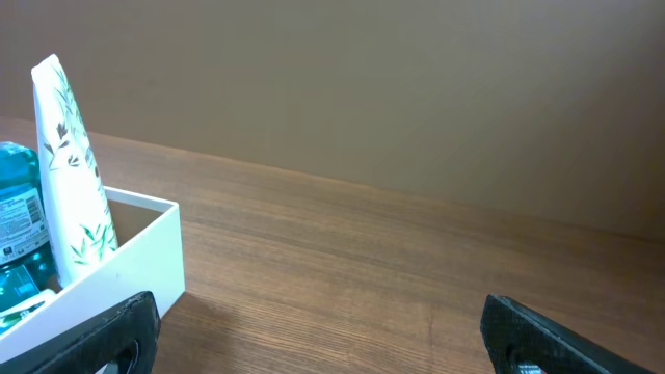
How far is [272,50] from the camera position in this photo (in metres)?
0.55

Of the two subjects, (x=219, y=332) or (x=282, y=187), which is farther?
(x=282, y=187)

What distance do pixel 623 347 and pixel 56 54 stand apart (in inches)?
37.33

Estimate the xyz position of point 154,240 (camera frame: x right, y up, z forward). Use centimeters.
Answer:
(-14.0, -4.4, 26.7)

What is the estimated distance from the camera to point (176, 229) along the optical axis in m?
0.30

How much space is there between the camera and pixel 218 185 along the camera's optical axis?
1.818ft

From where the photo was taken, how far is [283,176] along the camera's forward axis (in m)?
0.62

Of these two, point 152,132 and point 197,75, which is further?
point 152,132

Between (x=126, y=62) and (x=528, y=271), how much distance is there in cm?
73.4

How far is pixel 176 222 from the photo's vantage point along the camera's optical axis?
11.60 inches

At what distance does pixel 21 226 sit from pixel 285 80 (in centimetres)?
40.1

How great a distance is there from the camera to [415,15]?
49.6 centimetres

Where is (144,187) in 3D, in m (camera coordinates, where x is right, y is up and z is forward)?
(-0.283, -0.003, 0.515)

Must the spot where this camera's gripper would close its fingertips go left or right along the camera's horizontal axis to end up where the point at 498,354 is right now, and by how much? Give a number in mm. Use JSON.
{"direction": "right", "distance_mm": 45}

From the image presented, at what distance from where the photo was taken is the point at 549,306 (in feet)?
1.29

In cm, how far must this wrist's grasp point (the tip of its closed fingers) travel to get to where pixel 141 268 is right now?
22.0

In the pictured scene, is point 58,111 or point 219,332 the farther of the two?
point 219,332

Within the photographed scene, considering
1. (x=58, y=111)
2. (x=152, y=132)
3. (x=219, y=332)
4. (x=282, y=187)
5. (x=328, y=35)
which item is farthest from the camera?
(x=152, y=132)

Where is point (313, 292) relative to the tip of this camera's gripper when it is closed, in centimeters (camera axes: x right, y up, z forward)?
(-1.7, -8.0, 26.9)

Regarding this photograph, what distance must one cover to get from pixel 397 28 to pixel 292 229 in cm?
33.8

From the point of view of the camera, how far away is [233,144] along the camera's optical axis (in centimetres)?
63.6

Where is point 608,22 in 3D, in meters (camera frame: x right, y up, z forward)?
(0.386, 0.226, 0.462)

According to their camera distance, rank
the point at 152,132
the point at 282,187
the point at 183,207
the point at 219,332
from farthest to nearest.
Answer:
the point at 152,132, the point at 282,187, the point at 183,207, the point at 219,332

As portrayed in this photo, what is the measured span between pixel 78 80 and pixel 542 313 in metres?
0.84

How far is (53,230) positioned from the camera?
0.833 ft

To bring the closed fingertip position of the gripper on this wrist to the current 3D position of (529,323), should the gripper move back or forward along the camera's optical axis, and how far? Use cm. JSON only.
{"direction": "back", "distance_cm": 1.9}

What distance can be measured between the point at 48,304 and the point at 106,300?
44 mm
